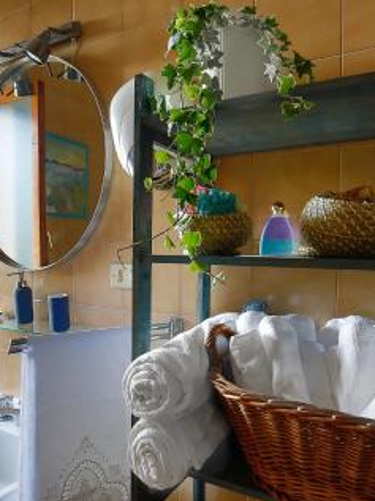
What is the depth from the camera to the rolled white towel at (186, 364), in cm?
62.6
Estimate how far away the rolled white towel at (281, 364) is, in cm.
63.0
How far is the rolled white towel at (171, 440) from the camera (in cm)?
63.2
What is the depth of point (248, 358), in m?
0.646
